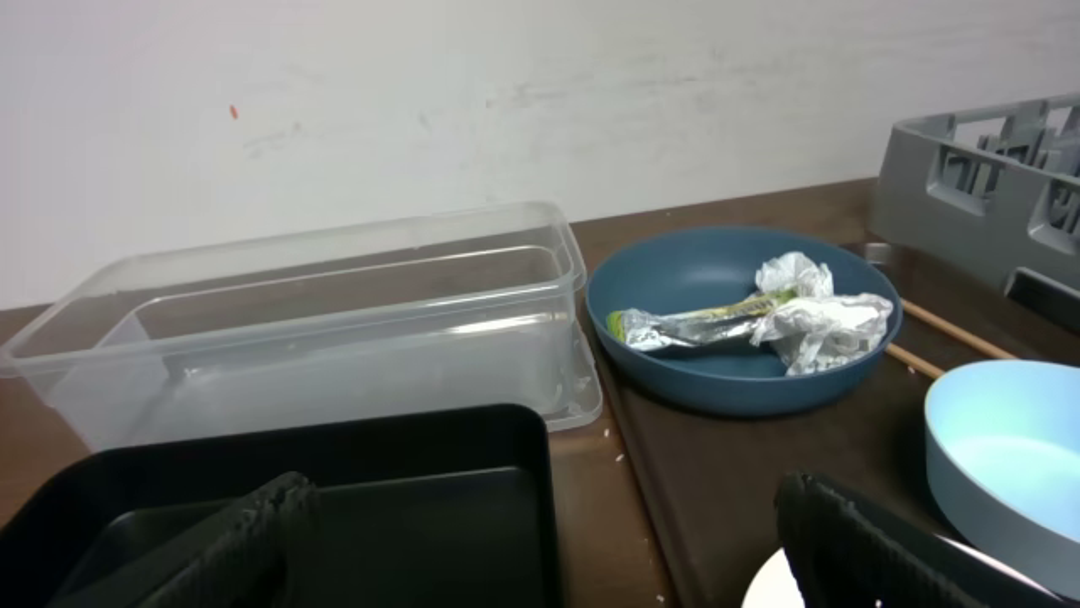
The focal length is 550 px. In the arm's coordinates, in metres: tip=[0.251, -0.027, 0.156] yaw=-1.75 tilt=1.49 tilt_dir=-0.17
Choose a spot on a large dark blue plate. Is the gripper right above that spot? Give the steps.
Large dark blue plate: pixel (680, 272)
Spot straight below the gripper: below the picture
Offset right in the picture: about 0.102 m
Offset up in the picture: about 0.345 m
Picture right, in the arm's axes = (cos(yaw), sin(yaw)) = (cos(-1.75), sin(-1.75)) = (-0.178, -0.984)
Picture up, in the arm's axes = (-sin(yaw), cos(yaw)) = (0.984, -0.178)
Move = offset right * picture right + offset up * picture up = 0.102 * (-0.178, -0.984) + 0.345 * (0.984, -0.178) = (0.321, -0.162) m
Target = tip + move = (0.251, -0.027) + (0.321, -0.162) = (0.572, -0.189) m
Distance to move = sqrt(0.321^2 + (-0.162)^2) = 0.360 m
Lined up (within 0.02 m)? 0.360 >= 0.02, so no
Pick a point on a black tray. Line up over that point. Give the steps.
Black tray: pixel (432, 480)
Spot straight below the gripper: below the picture
Offset right in the picture: about -0.078 m
Offset up in the picture: about 0.157 m
Picture right, in the arm's axes = (cos(yaw), sin(yaw)) = (cos(-1.75), sin(-1.75)) = (-0.178, -0.984)
Picture up, in the arm's axes = (-sin(yaw), cos(yaw)) = (0.984, -0.178)
Move = offset right * picture right + offset up * picture up = -0.078 * (-0.178, -0.984) + 0.157 * (0.984, -0.178) = (0.168, 0.049) m
Target = tip + move = (0.251, -0.027) + (0.168, 0.049) = (0.419, 0.022) m
Distance to move = sqrt(0.168^2 + 0.049^2) = 0.175 m
Lined up already (within 0.02 m)? 0.175 >= 0.02, so no
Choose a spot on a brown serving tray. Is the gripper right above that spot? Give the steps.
Brown serving tray: pixel (711, 463)
Spot straight below the gripper: below the picture
Offset right in the picture: about 0.082 m
Offset up in the picture: about 0.155 m
Picture right, in the arm's axes = (cos(yaw), sin(yaw)) = (cos(-1.75), sin(-1.75)) = (-0.178, -0.984)
Picture up, in the arm's axes = (-sin(yaw), cos(yaw)) = (0.984, -0.178)
Move = offset right * picture right + offset up * picture up = 0.082 * (-0.178, -0.984) + 0.155 * (0.984, -0.178) = (0.138, -0.108) m
Target = tip + move = (0.251, -0.027) + (0.138, -0.108) = (0.389, -0.135) m
Distance to move = sqrt(0.138^2 + (-0.108)^2) = 0.175 m
Lined up (within 0.02 m)? 0.175 >= 0.02, so no
